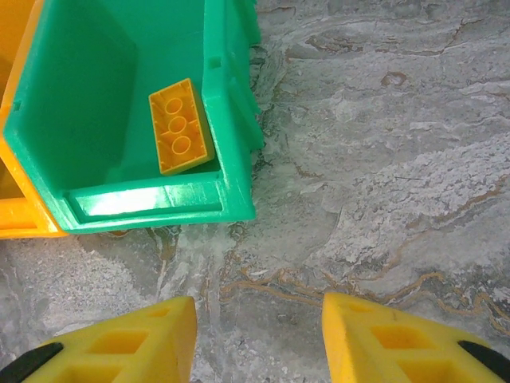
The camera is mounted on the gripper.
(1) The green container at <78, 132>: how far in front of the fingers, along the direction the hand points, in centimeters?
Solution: Approximately 12.7 centimeters.
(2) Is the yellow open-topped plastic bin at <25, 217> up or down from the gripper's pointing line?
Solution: Down.
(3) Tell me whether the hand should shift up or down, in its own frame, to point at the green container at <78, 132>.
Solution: Up.
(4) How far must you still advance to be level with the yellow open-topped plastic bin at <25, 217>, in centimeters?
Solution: Approximately 9.6 centimeters.
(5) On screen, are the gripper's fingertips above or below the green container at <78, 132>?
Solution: Below.
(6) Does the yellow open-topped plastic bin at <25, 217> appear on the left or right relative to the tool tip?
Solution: Left.
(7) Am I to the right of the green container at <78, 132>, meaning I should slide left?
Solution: Yep.
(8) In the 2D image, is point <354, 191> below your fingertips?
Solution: Nope.
